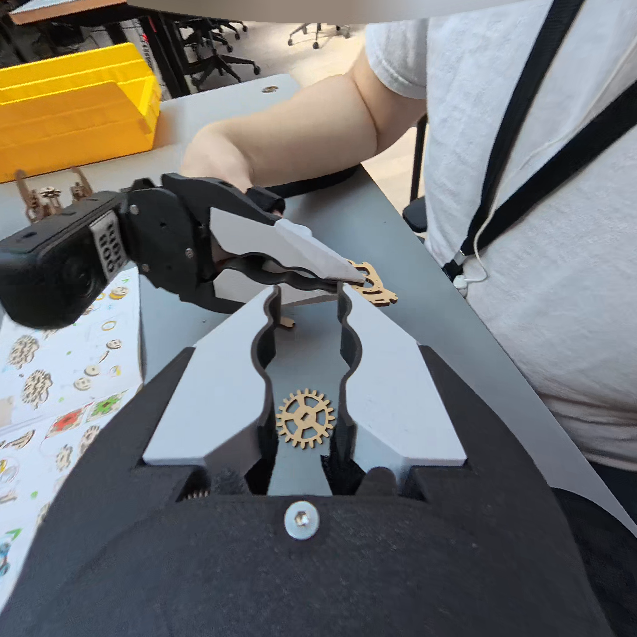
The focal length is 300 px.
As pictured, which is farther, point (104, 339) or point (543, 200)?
point (104, 339)

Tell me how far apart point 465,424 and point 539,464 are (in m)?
0.177

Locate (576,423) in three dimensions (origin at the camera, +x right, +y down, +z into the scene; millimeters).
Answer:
(214, 87, 256)

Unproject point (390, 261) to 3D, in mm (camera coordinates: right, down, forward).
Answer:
(73, -59, 307)

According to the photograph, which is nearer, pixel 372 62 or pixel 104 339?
pixel 104 339

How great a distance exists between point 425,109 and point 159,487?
16.90 inches

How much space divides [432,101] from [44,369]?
1.370 ft

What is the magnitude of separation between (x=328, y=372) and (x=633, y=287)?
187mm

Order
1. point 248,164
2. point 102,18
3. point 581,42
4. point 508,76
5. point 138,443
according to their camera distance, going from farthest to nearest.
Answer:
point 102,18 > point 248,164 > point 508,76 > point 581,42 > point 138,443

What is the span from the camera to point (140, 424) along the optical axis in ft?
0.230

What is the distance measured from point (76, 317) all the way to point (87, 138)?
0.488 metres

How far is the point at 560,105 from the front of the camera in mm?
168

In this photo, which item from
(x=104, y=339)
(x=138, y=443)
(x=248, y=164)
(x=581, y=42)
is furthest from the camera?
(x=248, y=164)

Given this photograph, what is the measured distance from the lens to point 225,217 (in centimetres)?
17.6

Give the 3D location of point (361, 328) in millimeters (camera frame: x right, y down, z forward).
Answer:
(14, 3, 102)

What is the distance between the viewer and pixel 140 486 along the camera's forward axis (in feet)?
0.192

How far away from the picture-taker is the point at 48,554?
0.161 ft

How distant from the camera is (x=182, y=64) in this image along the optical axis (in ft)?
8.472

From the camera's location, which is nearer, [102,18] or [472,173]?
[472,173]

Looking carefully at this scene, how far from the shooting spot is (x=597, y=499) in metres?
0.183

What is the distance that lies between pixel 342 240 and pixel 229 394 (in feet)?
0.918

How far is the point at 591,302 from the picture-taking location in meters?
0.180

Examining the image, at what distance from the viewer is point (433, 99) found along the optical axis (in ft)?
0.821
